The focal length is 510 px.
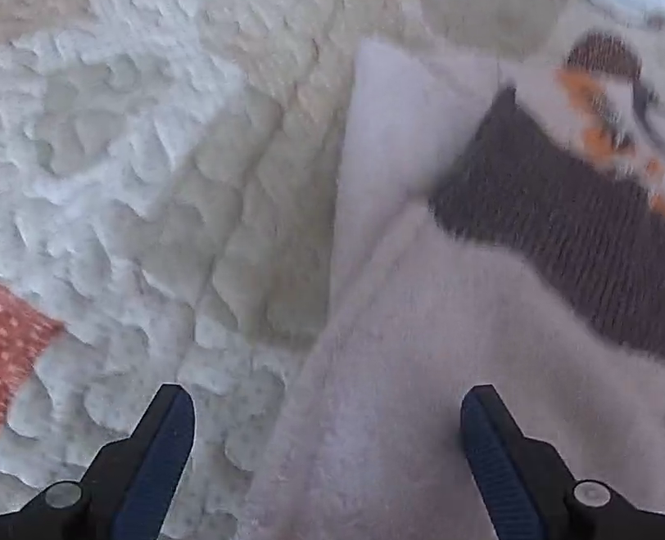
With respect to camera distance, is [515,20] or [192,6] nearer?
[192,6]

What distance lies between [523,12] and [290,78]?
16.4cm

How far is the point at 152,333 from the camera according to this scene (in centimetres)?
14.7

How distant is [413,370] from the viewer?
0.430 ft

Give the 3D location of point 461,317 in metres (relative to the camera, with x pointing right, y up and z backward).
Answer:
(0.037, -0.014, -0.142)

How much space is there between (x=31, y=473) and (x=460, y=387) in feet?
0.403

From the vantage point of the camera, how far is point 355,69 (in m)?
0.204

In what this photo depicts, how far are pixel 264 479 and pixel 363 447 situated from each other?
2.5 centimetres

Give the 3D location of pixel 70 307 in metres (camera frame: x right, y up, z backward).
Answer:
(-0.082, -0.012, -0.142)

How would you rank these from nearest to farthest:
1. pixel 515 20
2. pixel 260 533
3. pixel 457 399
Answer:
pixel 260 533 → pixel 457 399 → pixel 515 20

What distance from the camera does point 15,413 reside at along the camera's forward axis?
121 millimetres

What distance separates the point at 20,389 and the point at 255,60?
16.2 centimetres

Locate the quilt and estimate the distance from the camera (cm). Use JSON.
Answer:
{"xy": [73, 170], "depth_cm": 16.8}

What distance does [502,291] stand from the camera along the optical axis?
0.149 meters

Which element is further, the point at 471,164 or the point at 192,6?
the point at 192,6

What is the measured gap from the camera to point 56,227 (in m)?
0.156

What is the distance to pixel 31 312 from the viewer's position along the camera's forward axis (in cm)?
13.9

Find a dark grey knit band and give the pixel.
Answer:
(662, 270)

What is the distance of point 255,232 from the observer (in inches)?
6.79

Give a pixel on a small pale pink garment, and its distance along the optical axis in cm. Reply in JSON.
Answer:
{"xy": [649, 443], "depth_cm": 12.3}
